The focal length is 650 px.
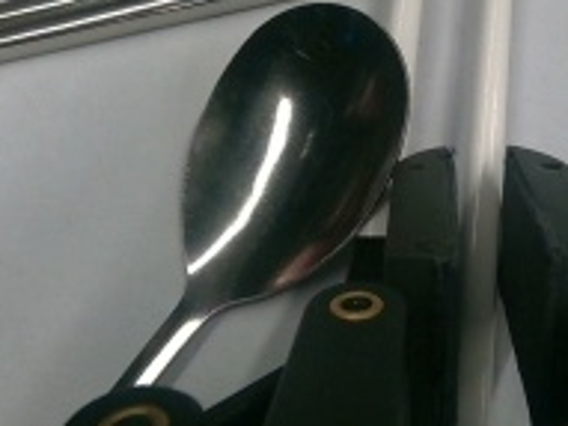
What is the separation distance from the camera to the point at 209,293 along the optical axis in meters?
0.11

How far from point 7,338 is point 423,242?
7.1cm

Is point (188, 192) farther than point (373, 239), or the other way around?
point (188, 192)

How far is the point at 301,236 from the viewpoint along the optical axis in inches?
4.23

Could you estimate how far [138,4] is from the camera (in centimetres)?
13.3

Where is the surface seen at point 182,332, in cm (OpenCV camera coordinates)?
(-1.5, 1.9, 11.0)

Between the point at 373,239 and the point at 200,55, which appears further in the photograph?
the point at 200,55

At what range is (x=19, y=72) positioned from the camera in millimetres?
132

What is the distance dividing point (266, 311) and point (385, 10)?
6.7 cm

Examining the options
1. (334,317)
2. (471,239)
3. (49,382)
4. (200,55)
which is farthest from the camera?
(200,55)

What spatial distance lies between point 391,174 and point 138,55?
0.06 meters

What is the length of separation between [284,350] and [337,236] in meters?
0.02

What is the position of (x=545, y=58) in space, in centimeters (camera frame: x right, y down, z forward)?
(5.4, -3.2, 12.5)

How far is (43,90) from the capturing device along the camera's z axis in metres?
0.13

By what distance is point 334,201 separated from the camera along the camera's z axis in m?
0.11

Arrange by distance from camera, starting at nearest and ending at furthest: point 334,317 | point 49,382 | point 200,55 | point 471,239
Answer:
point 334,317 < point 471,239 < point 49,382 < point 200,55

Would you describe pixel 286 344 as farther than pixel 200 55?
No

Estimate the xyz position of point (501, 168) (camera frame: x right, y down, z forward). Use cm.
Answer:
(3.3, -0.7, 9.5)

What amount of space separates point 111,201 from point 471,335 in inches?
2.66

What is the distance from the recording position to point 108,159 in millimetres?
124

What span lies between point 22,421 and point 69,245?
0.03 m

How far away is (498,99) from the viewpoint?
112 millimetres

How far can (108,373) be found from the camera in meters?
0.11
